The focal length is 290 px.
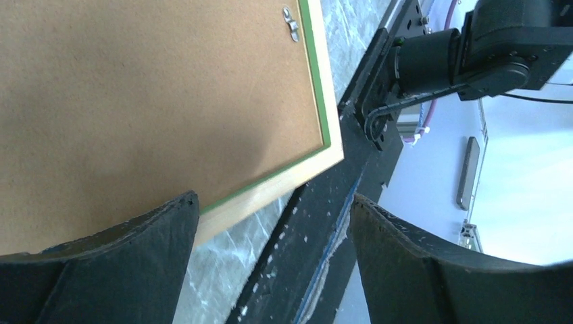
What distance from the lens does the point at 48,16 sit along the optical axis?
0.110 metres

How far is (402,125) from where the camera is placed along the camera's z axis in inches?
14.43

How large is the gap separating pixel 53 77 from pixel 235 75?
0.287ft

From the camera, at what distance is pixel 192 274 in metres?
0.174

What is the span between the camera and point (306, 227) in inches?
9.66

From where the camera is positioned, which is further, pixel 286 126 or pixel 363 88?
pixel 363 88

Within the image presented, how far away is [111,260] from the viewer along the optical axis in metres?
0.074

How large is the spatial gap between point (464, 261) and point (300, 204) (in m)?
0.176

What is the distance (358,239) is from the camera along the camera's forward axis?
0.432 ft

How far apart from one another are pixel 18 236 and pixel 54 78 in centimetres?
6.1

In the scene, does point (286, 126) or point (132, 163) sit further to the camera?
point (286, 126)

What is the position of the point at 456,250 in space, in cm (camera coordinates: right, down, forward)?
(4.6, 2.4, 7.9)

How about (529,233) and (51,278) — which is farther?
(529,233)

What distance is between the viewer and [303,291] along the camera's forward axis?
0.246 metres

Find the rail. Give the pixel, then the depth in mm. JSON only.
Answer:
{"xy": [284, 178], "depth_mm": 196}

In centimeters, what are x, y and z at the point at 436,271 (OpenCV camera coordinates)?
(3.4, 2.4, 6.5)

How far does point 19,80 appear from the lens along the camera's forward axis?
0.105 metres

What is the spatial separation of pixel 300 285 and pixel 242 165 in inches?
4.98

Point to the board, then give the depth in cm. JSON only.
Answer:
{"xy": [148, 94], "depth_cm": 13.7}
